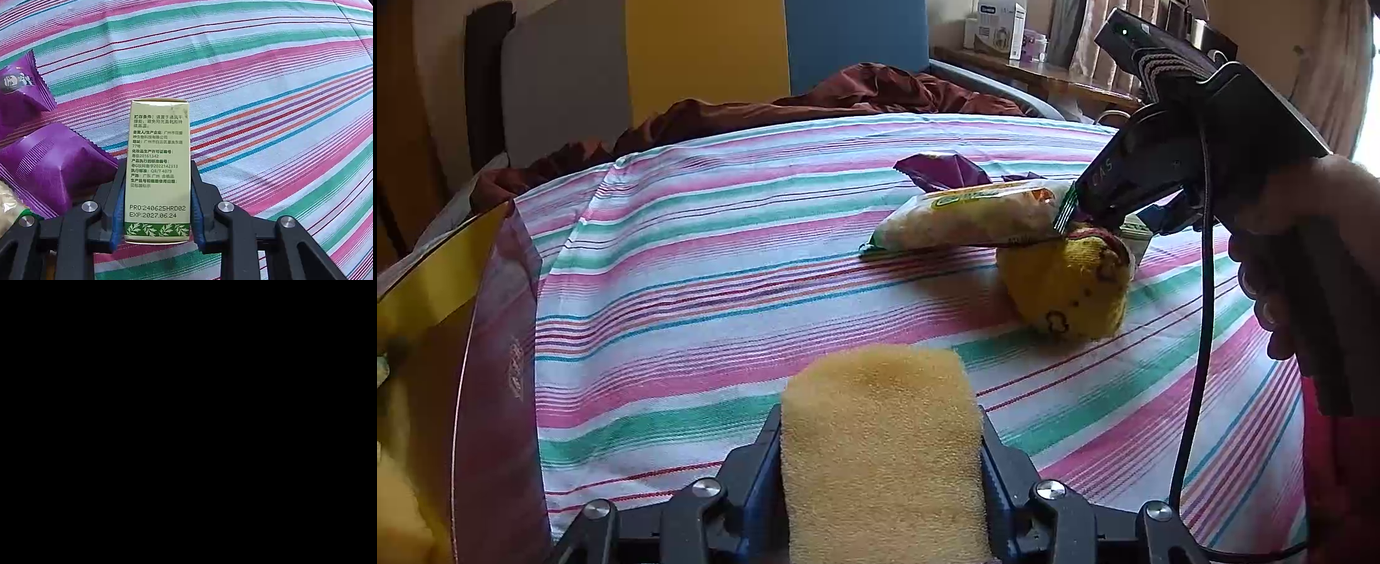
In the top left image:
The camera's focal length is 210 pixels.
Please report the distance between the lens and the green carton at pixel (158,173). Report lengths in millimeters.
94

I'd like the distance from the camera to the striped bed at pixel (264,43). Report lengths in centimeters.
16

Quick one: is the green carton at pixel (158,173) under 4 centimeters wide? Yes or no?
yes

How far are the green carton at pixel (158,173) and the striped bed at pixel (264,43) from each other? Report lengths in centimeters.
15

